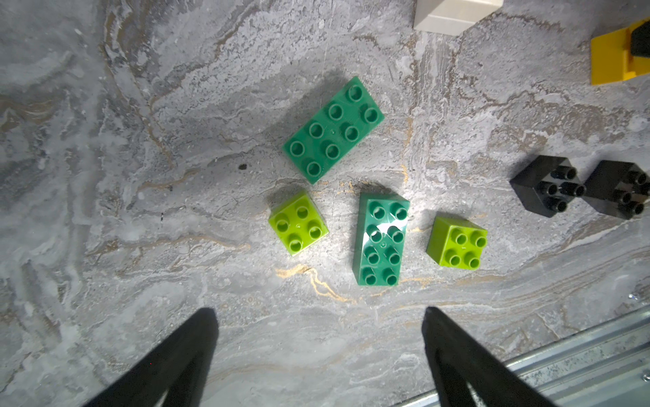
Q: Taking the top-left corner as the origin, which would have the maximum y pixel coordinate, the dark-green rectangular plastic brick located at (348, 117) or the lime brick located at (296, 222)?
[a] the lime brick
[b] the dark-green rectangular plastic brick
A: a
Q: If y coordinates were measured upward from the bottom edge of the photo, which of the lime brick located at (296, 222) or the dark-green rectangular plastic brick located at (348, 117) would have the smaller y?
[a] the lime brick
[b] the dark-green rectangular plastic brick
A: a
